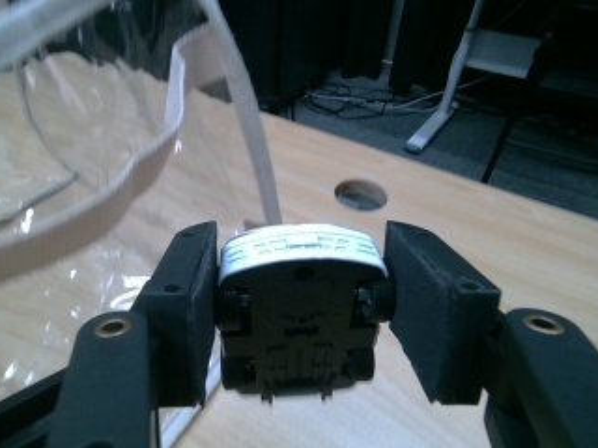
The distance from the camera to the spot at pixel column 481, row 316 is 3 inches.
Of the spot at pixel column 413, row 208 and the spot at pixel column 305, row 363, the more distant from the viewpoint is the spot at pixel column 413, row 208.
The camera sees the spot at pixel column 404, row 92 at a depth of 81 inches.
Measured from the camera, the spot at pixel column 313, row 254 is 3 inches away.
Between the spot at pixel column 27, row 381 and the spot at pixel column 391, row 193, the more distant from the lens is the spot at pixel column 391, row 193.
